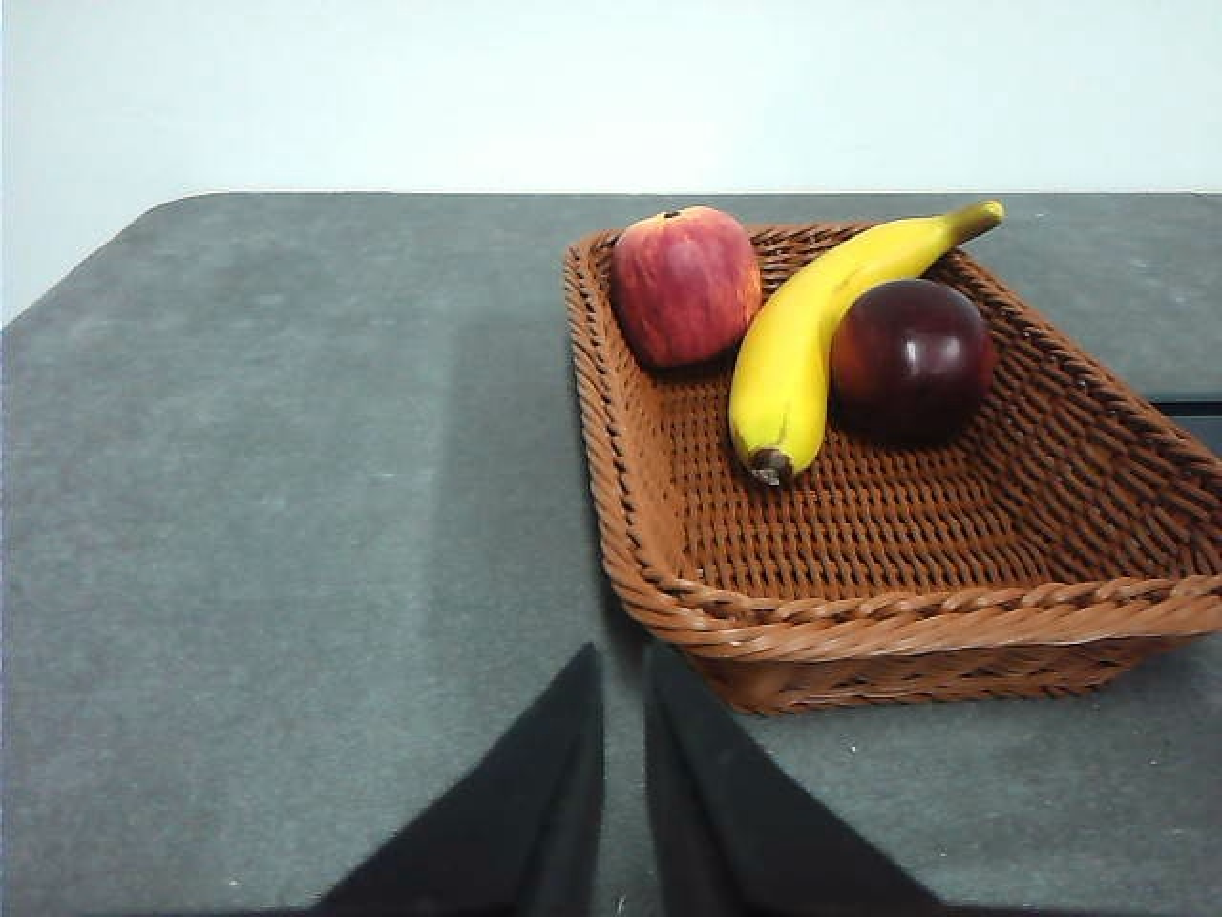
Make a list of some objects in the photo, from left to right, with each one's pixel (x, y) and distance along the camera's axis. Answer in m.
red apple: [686, 285], 0.383 m
yellow banana: [779, 384], 0.340 m
red apple: [913, 362], 0.343 m
brown wicker basket: [1070, 537], 0.305 m

